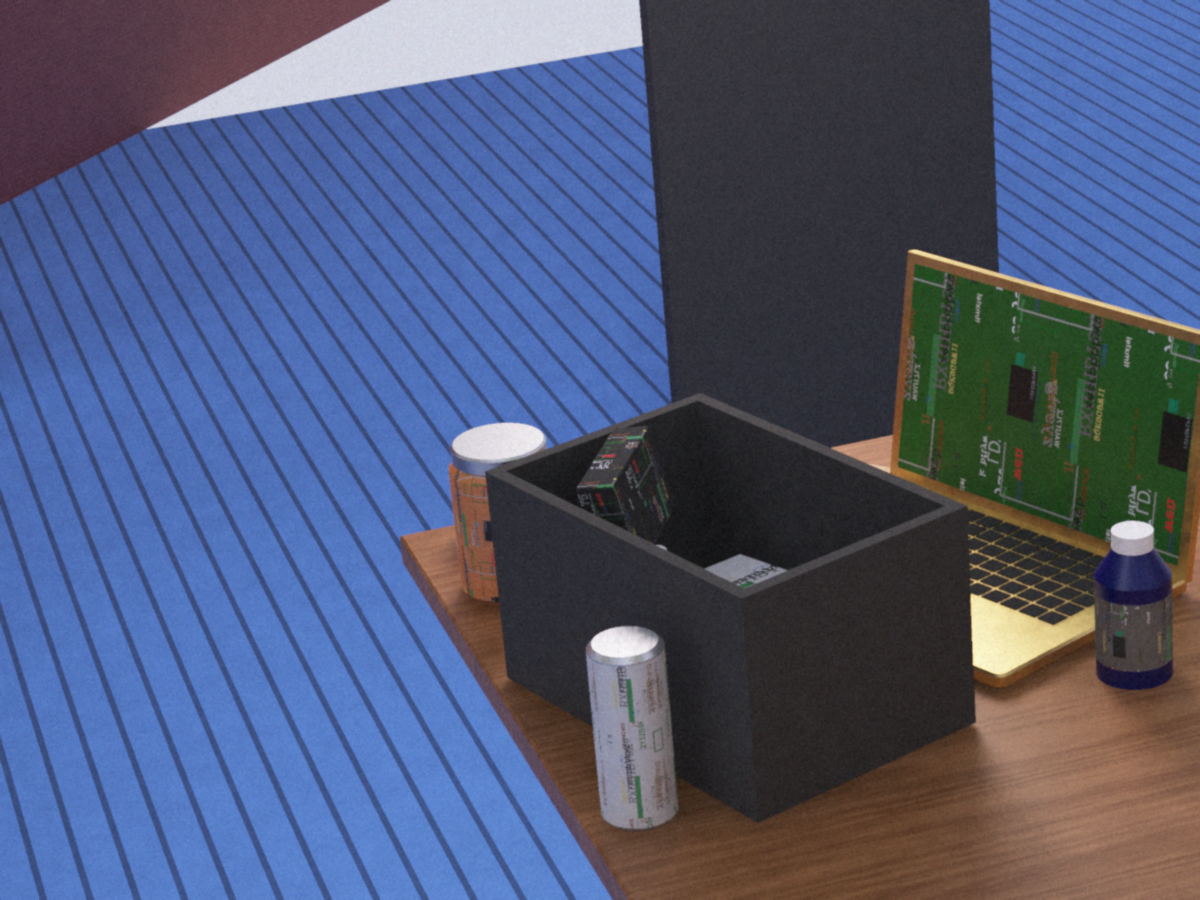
How far into the scene is the can at [632, 728], counting from the camera in feet?
Answer:
Approximately 6.8 feet.
How far into the scene is the box at [628, 484], counting from the camera in feet?
Answer:
Approximately 7.3 feet.
How far into the scene is the spot at [721, 811], counting from the camera in feet?
Answer:
Approximately 6.9 feet.
How far into the scene is the laptop at [1044, 445], counting from the camera in feet?
Answer:
Approximately 8.0 feet.
How far into the scene is the bottle at [1133, 611], counting from the camera in feet?
Answer:
Approximately 7.2 feet.
How far into the scene is the spot at [1179, 319], counting from the camera in feet?
Answer:
Approximately 17.2 feet.
